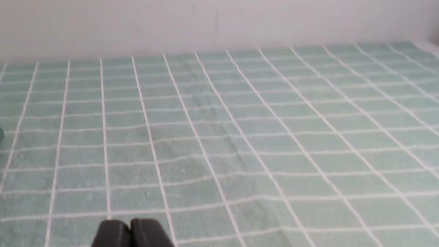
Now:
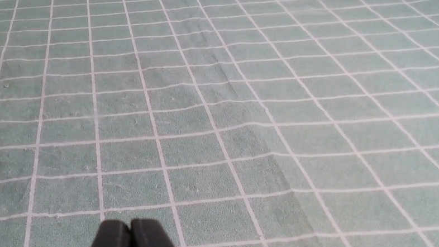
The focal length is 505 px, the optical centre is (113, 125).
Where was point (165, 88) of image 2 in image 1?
[176, 160]
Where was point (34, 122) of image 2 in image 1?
[48, 192]
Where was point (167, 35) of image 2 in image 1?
[178, 109]
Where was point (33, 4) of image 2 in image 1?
[50, 77]
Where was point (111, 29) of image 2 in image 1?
[123, 102]
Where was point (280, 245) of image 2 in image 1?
out of view
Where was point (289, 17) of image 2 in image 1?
[296, 94]
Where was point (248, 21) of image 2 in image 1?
[256, 97]
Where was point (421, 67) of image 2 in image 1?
[427, 145]
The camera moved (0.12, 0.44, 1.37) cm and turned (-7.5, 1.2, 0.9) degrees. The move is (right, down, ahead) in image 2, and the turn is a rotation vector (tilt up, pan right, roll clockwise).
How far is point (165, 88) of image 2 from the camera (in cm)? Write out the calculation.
Match in image 1: (176, 160)
Lens distortion: small
Without the rotation = (176, 160) rotated by (7.5, -1.2, -0.9) degrees = (165, 93)
Disparity in y = 93 − 88 = 5 px, too small to triangulate
Depth by eye ≈ 47.7 cm
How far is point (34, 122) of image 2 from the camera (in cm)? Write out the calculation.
Match in image 1: (48, 192)
Lens distortion: small
Without the rotation = (48, 192) rotated by (7.5, -1.2, -0.9) degrees = (38, 127)
Disparity in y = 127 − 122 = 5 px, too small to triangulate
Depth by eye ≈ 43.6 cm
